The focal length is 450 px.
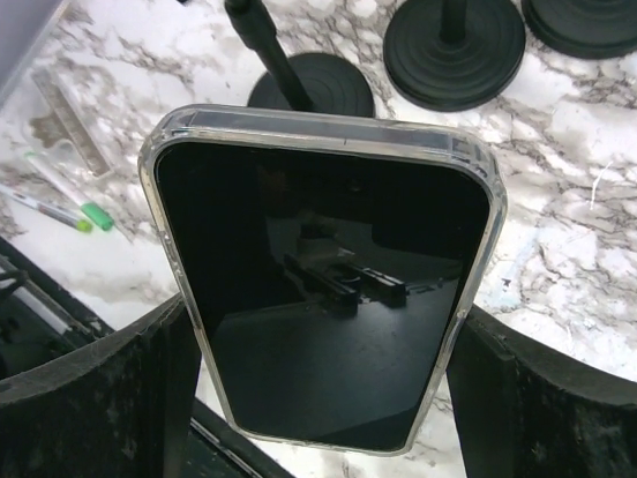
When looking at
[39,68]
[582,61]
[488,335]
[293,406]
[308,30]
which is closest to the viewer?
[488,335]

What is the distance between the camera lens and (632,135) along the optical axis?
0.322 metres

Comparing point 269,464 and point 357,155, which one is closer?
point 357,155

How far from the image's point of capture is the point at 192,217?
0.103 m

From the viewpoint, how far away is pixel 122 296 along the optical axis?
1.336 feet

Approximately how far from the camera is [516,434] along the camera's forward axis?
8.0 cm

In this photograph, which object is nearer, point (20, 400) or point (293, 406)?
point (20, 400)

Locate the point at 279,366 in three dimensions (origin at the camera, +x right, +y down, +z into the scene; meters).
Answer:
(-0.012, 0.040, 0.141)

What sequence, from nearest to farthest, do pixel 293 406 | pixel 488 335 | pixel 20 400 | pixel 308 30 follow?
pixel 20 400, pixel 488 335, pixel 293 406, pixel 308 30

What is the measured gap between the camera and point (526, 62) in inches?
13.85

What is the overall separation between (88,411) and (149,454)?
0.030m

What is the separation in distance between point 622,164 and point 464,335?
0.289 meters

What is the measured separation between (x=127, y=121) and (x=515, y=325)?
0.388m

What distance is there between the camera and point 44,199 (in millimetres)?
447

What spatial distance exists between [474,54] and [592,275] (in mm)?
188

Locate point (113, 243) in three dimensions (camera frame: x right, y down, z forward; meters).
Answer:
(-0.187, 0.004, 0.420)

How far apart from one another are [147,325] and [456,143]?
8.5 centimetres

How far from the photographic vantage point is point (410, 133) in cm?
8.6

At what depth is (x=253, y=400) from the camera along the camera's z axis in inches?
6.25

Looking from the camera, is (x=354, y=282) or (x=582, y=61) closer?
(x=354, y=282)

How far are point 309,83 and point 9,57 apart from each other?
375mm

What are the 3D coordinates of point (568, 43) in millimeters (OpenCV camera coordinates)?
(190, -149, 335)

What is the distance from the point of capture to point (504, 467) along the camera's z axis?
0.086m
